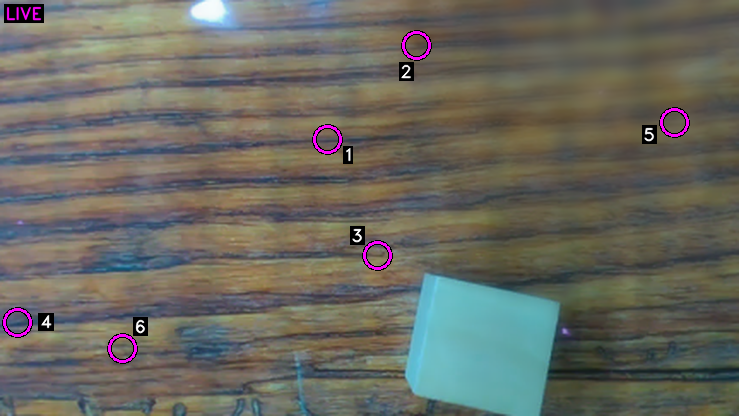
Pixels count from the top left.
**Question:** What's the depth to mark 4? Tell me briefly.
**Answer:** Roughly 16 inches.

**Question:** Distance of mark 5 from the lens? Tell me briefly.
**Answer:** The camera is 17 inches from mark 5.

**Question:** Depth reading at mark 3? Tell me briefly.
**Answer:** It's about 17 inches away.

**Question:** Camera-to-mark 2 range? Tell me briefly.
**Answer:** Somewhere near 17 inches.

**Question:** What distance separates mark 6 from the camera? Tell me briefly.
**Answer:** It's roughly 17 inches from the lens.

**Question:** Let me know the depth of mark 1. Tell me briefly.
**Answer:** I'd estimate 17 inches.

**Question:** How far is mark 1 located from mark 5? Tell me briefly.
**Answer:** Roughly 8 inches.

